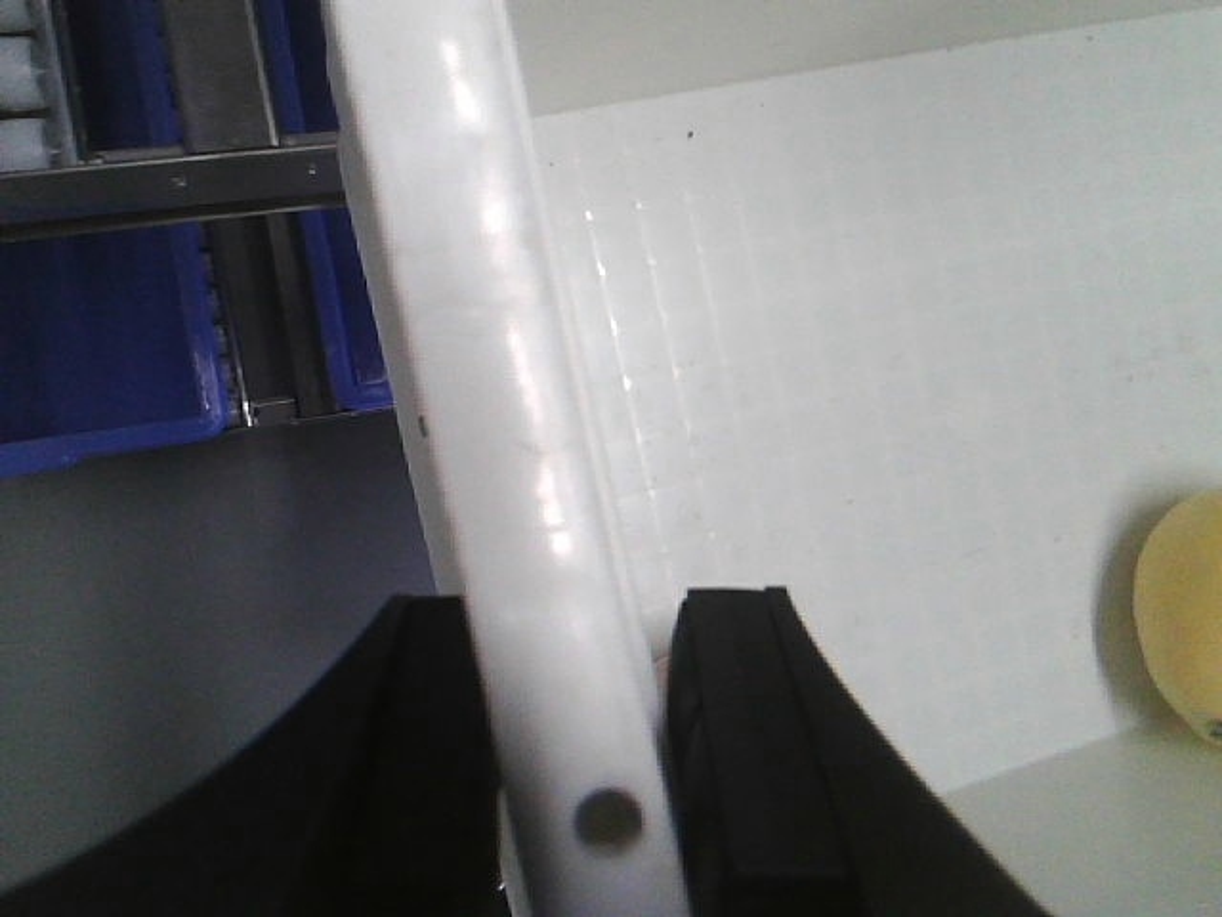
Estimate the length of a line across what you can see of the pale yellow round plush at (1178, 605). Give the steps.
Physical size ≈ 7.1 cm
Endpoints: (1178, 505), (1178, 711)
Size in pixels = 711 - 505 = 206 px
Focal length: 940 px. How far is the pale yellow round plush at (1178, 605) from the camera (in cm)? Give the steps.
Depth = focal length × physical size / size in pixels = 940 × 7.1 / 206 = 32.4 cm
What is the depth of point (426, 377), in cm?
8.9
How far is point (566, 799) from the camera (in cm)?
8.3
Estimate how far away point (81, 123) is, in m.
0.37
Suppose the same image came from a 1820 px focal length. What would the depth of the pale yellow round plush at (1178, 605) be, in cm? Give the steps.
Depth = focal length × physical size / size in pixels = 1820 × 7.1 / 206 = 62.7 cm
